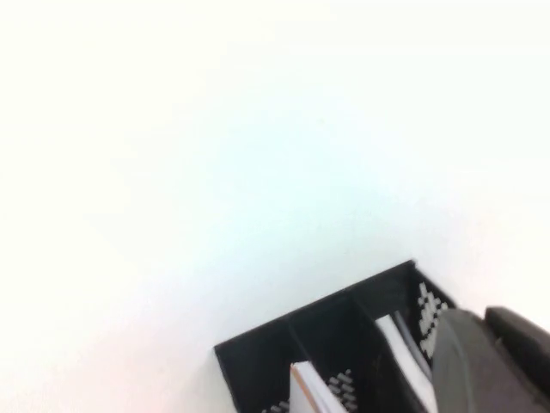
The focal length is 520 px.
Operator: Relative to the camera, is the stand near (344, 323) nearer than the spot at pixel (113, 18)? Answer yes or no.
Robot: no
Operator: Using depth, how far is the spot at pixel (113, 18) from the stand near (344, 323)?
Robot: Estimated: 41.3 cm.
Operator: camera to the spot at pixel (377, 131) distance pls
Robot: I'd say 54.1 cm.
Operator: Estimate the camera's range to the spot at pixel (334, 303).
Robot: 60.9 cm.
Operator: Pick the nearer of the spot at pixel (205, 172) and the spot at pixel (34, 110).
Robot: The spot at pixel (34, 110).
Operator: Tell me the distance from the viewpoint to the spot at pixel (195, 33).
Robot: Estimated at 45.0 cm.
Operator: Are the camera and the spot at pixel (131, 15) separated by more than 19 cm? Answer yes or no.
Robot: yes
